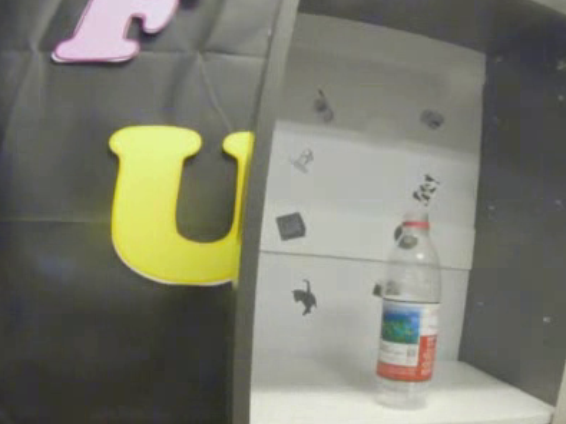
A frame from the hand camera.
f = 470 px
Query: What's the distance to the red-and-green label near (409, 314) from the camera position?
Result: about 0.458 m
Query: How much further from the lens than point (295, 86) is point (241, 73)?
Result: about 0.184 m
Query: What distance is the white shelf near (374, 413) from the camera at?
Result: about 0.417 m
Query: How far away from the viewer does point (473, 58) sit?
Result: about 0.758 m
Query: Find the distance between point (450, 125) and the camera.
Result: about 0.739 m
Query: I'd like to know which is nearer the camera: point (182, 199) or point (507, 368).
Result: point (507, 368)
